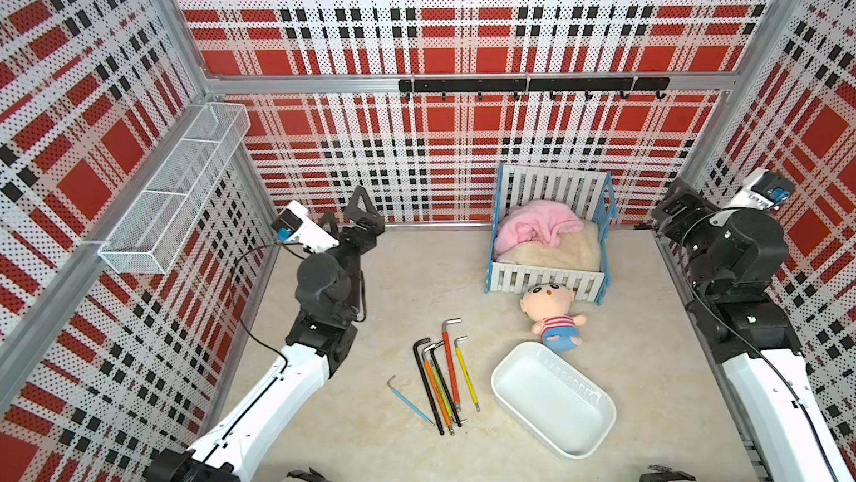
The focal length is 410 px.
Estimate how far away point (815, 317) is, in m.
0.753
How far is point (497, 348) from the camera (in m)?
1.001
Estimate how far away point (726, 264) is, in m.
0.480
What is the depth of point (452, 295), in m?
1.082
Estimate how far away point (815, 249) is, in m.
0.750
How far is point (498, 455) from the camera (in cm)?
83.3
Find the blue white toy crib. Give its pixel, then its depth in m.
(548, 233), 1.023 m
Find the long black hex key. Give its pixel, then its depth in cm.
(415, 347), 97.5 cm
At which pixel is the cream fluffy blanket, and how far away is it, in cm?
(579, 248), 106.3 cm
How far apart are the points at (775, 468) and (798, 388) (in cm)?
8.7
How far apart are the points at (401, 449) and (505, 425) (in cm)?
22.3
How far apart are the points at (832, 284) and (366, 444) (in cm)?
91.9
